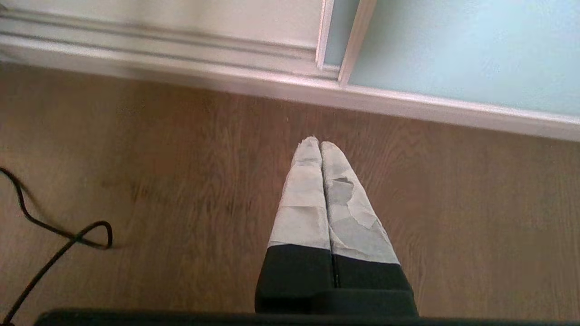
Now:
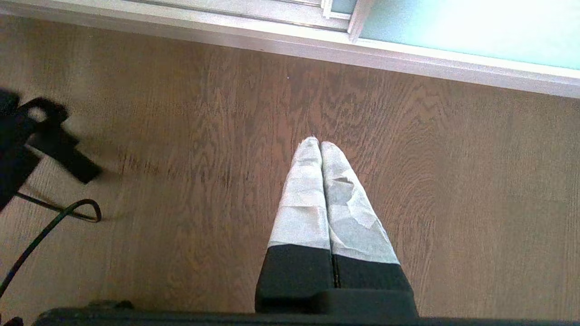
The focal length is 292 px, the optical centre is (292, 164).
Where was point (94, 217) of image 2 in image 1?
[104, 243]
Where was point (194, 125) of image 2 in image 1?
[203, 160]
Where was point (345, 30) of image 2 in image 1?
[336, 78]
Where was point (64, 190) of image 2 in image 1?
[78, 219]
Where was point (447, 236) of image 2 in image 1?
[438, 262]
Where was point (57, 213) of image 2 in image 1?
[68, 240]
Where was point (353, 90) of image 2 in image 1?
[345, 129]
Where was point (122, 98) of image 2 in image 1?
[139, 136]
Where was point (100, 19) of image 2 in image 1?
[127, 70]
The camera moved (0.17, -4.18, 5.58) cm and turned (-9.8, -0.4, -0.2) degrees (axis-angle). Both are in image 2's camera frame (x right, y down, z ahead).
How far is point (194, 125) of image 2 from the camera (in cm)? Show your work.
Same point in image 1: (203, 160)
Lens distortion: small
With the camera's turn undone = (203, 160) rotated by (9.8, 0.4, 0.2) degrees = (204, 109)
Parallax in y = 109 - 125 = -16 px
Pixels from centre = 109 - 164 = -55 px
Depth = (focal length × move down - pixels from centre × move ahead) / parallax = (292 × (-4.18) - (-55) × 5.58) / (-16) = (-1220.56 - (-306.9)) / (-16) = -913.66 / (-16) = 57.1 cm
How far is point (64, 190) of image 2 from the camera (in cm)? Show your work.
Same point in image 1: (78, 219)
Lens distortion: small
With the camera's turn undone = (78, 219) rotated by (9.8, 0.4, 0.2) degrees = (85, 168)
Parallax in y = 168 - 190 = -22 px
Pixels from centre = 168 - 164 = 4 px
Depth = (focal length × move down - pixels from centre × move ahead) / parallax = (292 × (-4.18) - 4 × 5.58) / (-22) = (-1220.56 - 22.32) / (-22) = -1242.88 / (-22) = 56.5 cm
